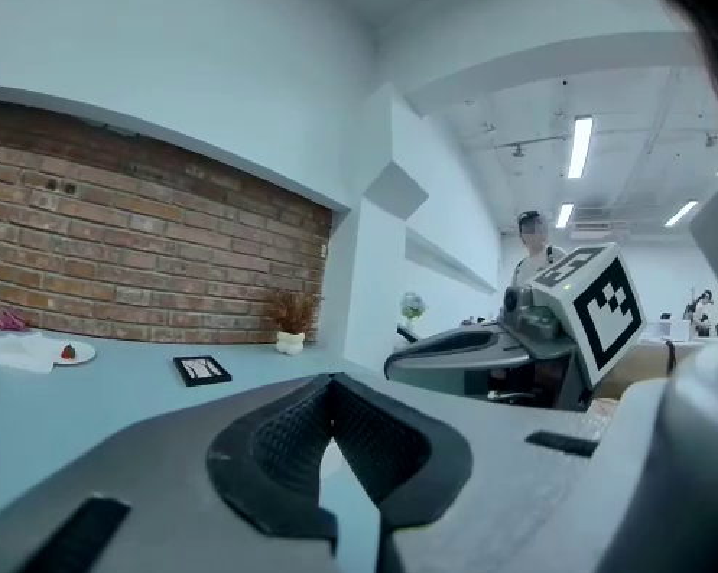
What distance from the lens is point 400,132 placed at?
37.29 inches

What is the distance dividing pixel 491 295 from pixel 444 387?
500.4 centimetres

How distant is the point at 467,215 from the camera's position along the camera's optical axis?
2496 mm

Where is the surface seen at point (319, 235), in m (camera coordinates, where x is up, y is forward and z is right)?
(0.251, 1.044, -0.190)

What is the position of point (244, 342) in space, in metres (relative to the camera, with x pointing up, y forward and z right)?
(-0.232, 0.783, -0.446)

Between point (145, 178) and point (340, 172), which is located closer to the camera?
point (145, 178)

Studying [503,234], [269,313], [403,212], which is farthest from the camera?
[503,234]

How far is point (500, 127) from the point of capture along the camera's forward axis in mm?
2070

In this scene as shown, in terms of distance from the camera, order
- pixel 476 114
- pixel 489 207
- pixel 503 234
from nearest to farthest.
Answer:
pixel 476 114, pixel 489 207, pixel 503 234

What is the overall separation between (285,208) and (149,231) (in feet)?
1.795

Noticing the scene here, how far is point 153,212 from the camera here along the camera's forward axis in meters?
0.496

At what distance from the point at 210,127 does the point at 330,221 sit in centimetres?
69.6

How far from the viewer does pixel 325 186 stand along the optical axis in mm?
880

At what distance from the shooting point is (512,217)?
13.444 ft

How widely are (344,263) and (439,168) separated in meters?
1.586

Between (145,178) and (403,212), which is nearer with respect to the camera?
(145,178)

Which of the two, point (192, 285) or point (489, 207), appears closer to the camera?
point (192, 285)

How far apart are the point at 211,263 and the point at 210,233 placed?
0.365 ft

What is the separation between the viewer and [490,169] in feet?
9.436

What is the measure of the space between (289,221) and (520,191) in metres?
4.173

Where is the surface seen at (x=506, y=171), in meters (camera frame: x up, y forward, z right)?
(1.705, 2.826, 2.316)

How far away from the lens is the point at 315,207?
1006 millimetres

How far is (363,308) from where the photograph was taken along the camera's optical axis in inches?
40.24
